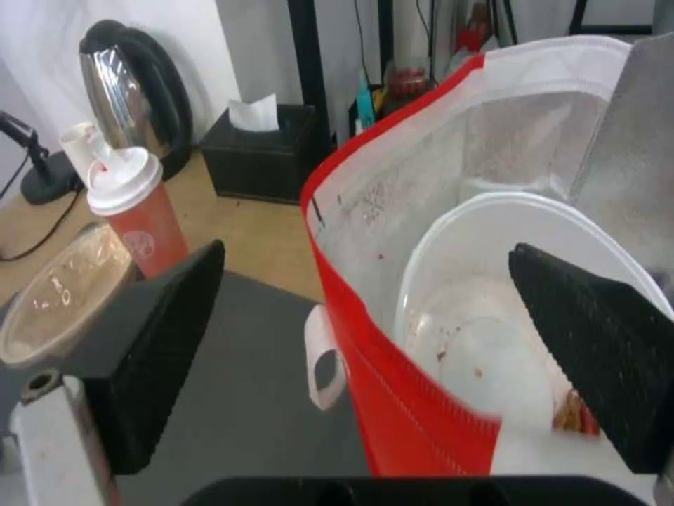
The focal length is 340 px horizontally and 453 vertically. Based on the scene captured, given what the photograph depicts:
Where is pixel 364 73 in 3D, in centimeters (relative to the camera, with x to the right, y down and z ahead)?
(7.9, -42.1, 106.8)

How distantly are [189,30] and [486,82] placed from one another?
626 millimetres

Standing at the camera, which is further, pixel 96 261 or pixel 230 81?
pixel 230 81

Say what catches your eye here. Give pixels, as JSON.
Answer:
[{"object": "bag", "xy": [393, 414]}, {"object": "large white bowl", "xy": [484, 315]}]

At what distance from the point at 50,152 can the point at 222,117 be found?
85.6 centimetres

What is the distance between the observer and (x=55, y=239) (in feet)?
2.271

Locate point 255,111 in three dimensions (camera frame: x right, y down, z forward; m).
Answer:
(-0.161, -0.203, 0.654)

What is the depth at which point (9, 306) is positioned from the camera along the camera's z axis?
0.595 meters

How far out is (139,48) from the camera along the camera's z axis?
0.645m

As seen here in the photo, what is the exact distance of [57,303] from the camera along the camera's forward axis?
52.6cm

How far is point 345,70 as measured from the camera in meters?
1.011

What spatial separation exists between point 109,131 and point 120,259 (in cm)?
26.8

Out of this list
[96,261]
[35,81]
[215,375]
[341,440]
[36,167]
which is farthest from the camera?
[35,81]

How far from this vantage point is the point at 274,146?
1.994 feet

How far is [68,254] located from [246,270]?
0.289 meters

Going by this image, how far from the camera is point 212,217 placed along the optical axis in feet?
2.185

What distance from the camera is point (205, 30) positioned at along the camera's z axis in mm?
652

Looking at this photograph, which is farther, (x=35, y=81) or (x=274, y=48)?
(x=35, y=81)
